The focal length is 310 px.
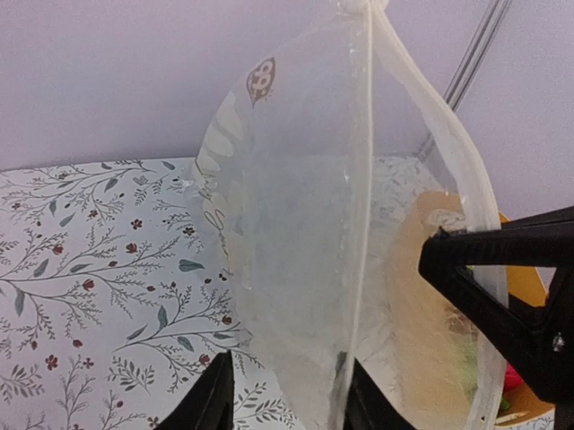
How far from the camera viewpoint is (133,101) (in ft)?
1.32

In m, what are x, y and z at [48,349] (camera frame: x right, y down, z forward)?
(-0.256, 0.151, 0.242)

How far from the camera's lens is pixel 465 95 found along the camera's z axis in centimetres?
57.4

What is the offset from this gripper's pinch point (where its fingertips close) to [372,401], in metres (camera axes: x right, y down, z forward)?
(0.021, -0.006, -0.033)

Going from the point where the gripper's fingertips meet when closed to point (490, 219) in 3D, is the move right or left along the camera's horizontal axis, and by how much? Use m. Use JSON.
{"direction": "right", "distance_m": 0.073}

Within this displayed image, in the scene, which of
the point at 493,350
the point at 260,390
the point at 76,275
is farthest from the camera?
the point at 76,275

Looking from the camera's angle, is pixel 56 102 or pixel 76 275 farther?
pixel 56 102

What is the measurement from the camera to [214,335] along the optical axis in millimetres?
311

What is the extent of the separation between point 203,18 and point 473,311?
0.43m

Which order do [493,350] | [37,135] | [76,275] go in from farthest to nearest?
[37,135] → [76,275] → [493,350]

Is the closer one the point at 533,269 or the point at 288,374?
the point at 288,374

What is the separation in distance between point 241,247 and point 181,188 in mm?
137

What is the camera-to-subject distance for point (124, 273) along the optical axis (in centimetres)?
33.1

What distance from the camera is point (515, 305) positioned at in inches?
3.70

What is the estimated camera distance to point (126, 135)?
43.8 cm

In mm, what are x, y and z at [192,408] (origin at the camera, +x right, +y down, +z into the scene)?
(-21, 45, 58)

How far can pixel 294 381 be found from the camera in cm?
29.3

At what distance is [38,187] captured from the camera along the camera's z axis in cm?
37.6

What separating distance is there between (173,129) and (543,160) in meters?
0.67

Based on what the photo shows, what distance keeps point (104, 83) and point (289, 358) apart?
1.440 ft

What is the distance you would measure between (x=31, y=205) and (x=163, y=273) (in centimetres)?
24.8

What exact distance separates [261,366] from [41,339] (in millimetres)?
252

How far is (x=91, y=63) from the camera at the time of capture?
0.33 m

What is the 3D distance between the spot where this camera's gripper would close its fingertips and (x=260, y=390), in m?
0.23

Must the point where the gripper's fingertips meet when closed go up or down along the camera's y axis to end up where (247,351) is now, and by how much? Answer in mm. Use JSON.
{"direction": "down", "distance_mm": 101}

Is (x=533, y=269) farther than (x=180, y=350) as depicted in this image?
Yes

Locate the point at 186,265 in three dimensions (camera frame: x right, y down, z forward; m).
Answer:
(-0.120, 0.067, 0.361)
